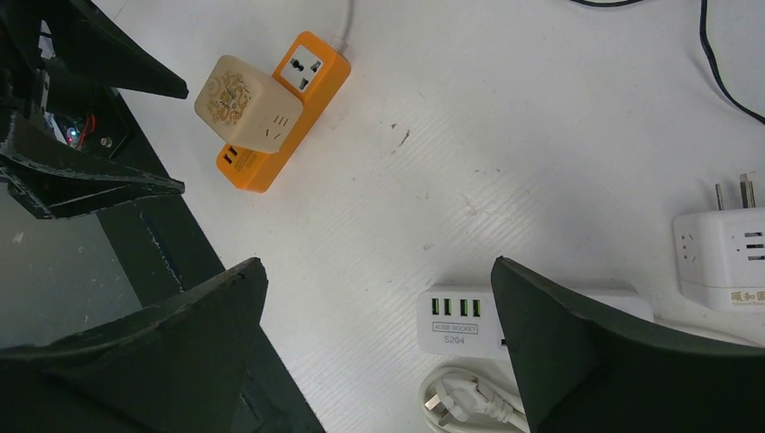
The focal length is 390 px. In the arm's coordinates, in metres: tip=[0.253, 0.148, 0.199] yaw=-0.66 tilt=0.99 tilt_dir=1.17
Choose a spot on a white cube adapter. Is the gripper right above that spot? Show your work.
White cube adapter: at (721, 248)
Going straight down, the gripper lands at: (464, 254)
Offset right in the picture ≈ 0.153 m
Offset up in the picture ≈ 0.006 m
Picture right, in the arm's axes = (cos(yaw), sin(yaw)) = (cos(-0.66), sin(-0.66)) = (0.790, -0.613)
Picture up, in the arm's axes = (-sin(yaw), cos(yaw)) = (0.613, 0.790)
Move = offset right × picture right + offset up × picture up = 0.153 × (0.790, -0.613) + 0.006 × (0.613, 0.790) = (0.125, -0.089) m
New position = tip + move = (0.253, 0.148) + (0.125, -0.089) = (0.378, 0.059) m
Distance to move = √(0.125² + (-0.089)²) = 0.153 m
Lined up (within 0.02 m)? 0.153 ≥ 0.02, so no
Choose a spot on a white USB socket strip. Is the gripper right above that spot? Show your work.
White USB socket strip: at (465, 326)
Going straight down, the gripper lands at: (464, 254)
Offset right in the picture ≈ 0.004 m
Offset up in the picture ≈ -0.053 m
Picture right, in the arm's axes = (cos(yaw), sin(yaw)) = (cos(-0.66), sin(-0.66)) = (0.790, -0.613)
Picture up, in the arm's axes = (-sin(yaw), cos(yaw)) = (0.613, 0.790)
Move = offset right × picture right + offset up × picture up = 0.004 × (0.790, -0.613) + (-0.053) × (0.613, 0.790) = (-0.029, -0.044) m
New position = tip + move = (0.253, 0.148) + (-0.029, -0.044) = (0.224, 0.104) m
Distance to move = √((-0.029)² + (-0.044)²) = 0.053 m
Lined up (within 0.02 m)? 0.053 ≥ 0.02, so no
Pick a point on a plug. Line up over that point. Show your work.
Plug: at (245, 104)
Going straight down, the gripper lands at: (464, 254)
Offset right in the picture ≈ -0.145 m
Offset up in the picture ≈ 0.114 m
Picture right, in the arm's axes = (cos(yaw), sin(yaw)) = (cos(-0.66), sin(-0.66)) = (0.790, -0.613)
Picture up, in the arm's axes = (-sin(yaw), cos(yaw)) = (0.613, 0.790)
Move = offset right × picture right + offset up × picture up = -0.145 × (0.790, -0.613) + 0.114 × (0.613, 0.790) = (-0.045, 0.179) m
New position = tip + move = (0.253, 0.148) + (-0.045, 0.179) = (0.208, 0.327) m
Distance to move = √((-0.045)² + 0.179²) = 0.185 m
Lined up already (within 0.02 m)? 0.185 ≥ 0.02, so no
